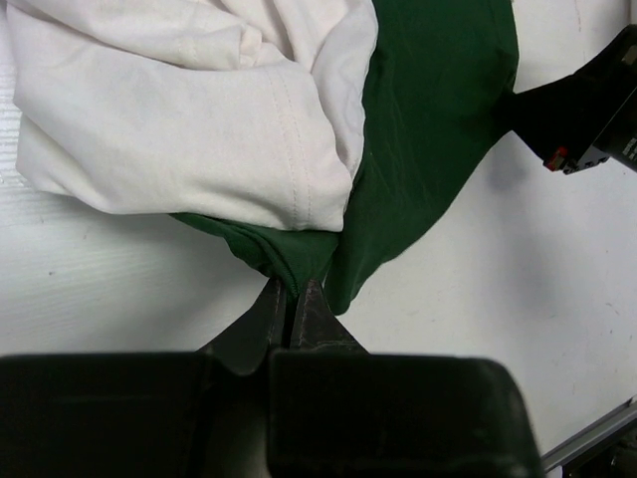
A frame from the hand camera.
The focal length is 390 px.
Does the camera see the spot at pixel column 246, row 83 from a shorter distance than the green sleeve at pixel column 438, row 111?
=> Yes
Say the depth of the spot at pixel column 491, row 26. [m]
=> 0.343
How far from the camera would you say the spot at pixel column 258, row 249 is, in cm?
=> 15.9
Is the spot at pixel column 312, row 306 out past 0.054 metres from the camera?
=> Yes
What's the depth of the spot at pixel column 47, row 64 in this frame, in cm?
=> 16.0
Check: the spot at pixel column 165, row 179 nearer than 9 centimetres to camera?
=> No
